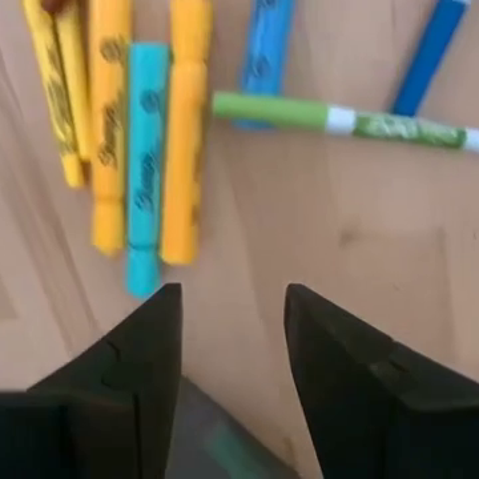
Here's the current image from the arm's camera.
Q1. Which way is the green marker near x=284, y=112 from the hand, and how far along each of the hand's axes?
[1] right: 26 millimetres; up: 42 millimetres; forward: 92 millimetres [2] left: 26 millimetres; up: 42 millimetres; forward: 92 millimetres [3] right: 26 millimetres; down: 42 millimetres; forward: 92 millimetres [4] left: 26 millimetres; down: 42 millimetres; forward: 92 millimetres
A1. [1]

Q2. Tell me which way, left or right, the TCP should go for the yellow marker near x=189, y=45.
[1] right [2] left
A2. [2]

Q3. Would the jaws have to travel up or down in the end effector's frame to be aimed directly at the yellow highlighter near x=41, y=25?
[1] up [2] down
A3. [1]

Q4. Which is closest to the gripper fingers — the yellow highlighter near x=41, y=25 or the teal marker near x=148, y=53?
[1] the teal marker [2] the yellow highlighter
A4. [1]

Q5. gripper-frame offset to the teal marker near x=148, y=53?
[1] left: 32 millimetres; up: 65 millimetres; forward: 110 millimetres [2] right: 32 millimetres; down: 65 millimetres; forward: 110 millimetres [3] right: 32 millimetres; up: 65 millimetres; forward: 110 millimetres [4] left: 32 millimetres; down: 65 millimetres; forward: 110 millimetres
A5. [1]

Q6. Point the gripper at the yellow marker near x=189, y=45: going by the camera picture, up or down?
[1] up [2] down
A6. [1]

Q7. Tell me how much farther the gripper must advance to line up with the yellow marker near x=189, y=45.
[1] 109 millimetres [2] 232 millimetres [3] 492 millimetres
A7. [1]

